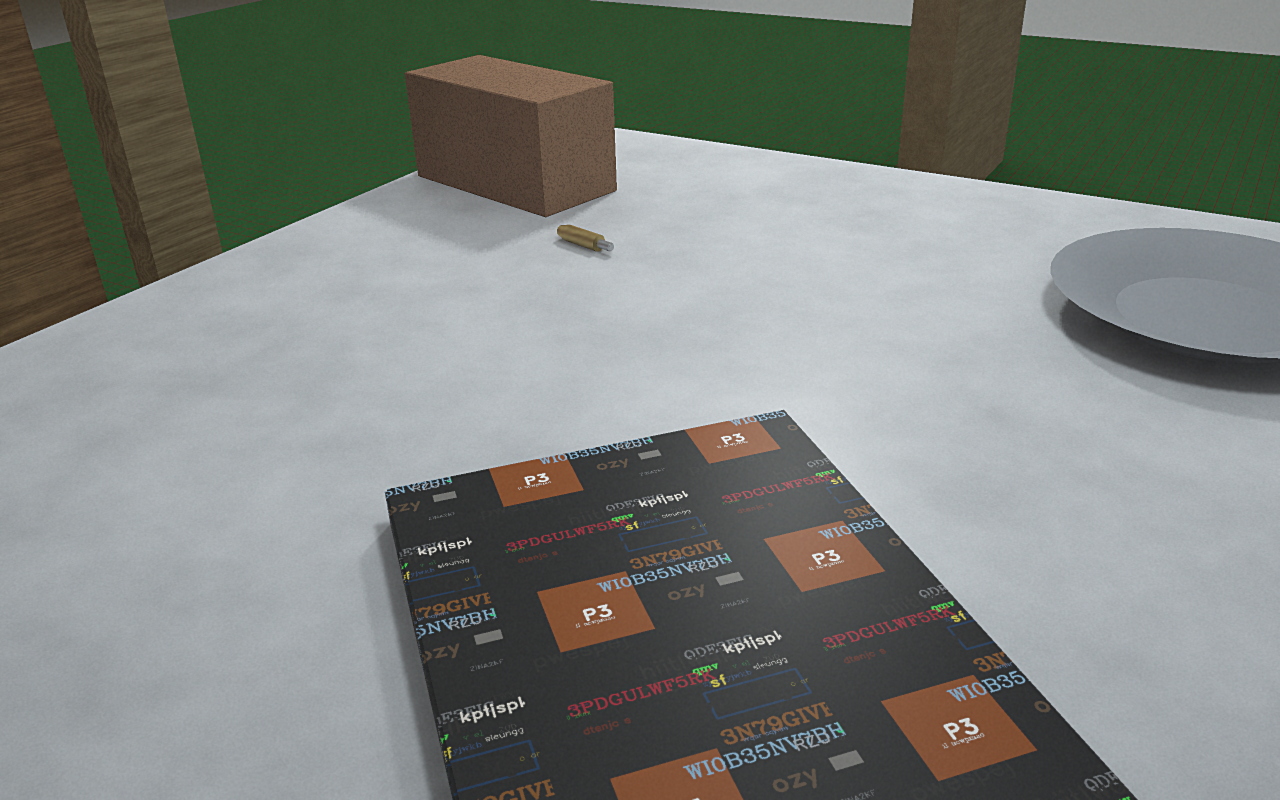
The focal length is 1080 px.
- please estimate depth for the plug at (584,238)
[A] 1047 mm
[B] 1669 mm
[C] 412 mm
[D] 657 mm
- [D] 657 mm
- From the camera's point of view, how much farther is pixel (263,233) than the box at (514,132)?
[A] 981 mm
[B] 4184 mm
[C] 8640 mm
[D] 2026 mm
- [D] 2026 mm
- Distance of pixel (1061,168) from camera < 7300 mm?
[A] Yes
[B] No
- [A] Yes
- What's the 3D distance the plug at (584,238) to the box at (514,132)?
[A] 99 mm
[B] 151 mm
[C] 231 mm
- [A] 99 mm
